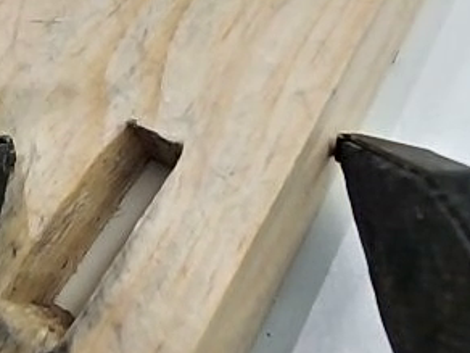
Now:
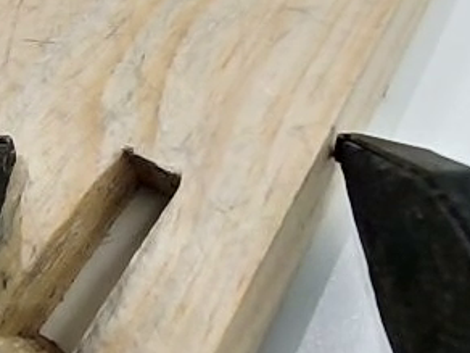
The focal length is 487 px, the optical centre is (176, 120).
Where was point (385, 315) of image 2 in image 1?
on the gripper
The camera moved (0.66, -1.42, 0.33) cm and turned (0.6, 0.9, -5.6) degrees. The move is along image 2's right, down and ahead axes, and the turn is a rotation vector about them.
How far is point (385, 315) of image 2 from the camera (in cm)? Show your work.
Match in image 1: it moves with the camera, so can't triangulate
Depth by eye ~ 7.7 cm
